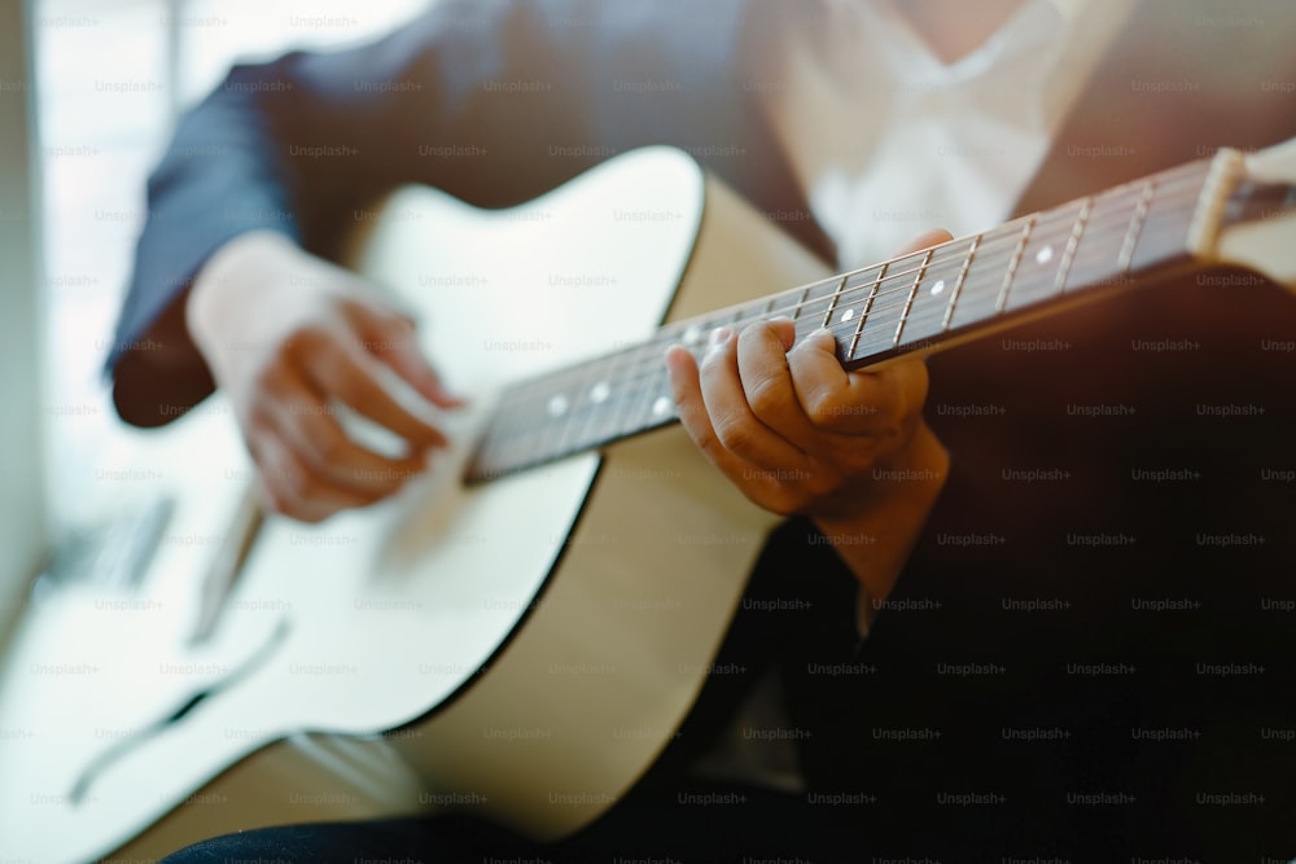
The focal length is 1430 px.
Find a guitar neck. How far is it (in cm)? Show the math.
Location: (887, 308)
Edges: (482, 438), (1229, 194)
Size in the image = √((1229 − 482)² + (438 − 194)²) = 786 px
Actual size ≈ 39.0 cm
Depth = focal length × actual size ÷ size in the image = 1430 × 39.0 ÷ 786 = 71.0 cm
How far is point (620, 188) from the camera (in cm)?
100.9
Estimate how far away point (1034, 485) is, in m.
0.88
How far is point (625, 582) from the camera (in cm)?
90.9
